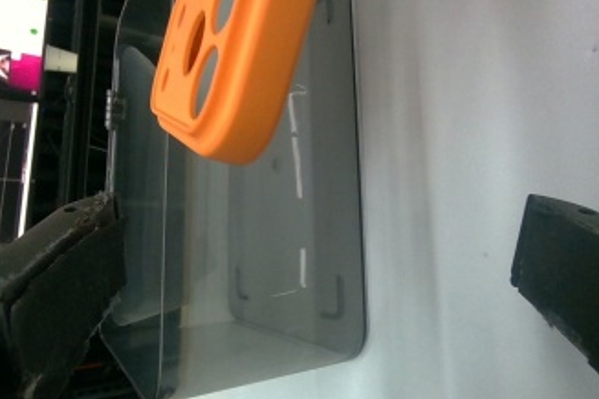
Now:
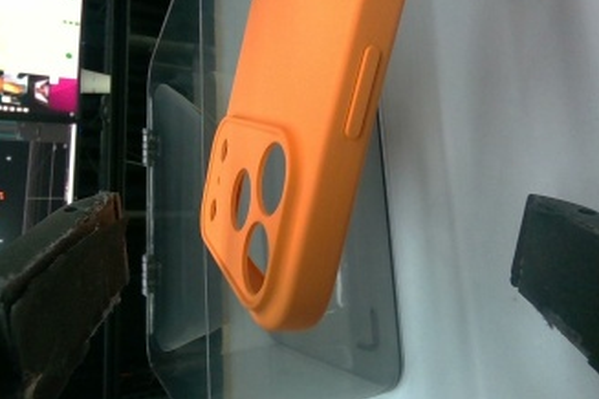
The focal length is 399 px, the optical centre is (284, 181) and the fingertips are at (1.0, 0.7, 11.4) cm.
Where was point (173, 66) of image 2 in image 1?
[142, 34]
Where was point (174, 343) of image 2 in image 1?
[130, 317]
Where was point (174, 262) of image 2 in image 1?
[135, 242]
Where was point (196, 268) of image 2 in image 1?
[156, 246]
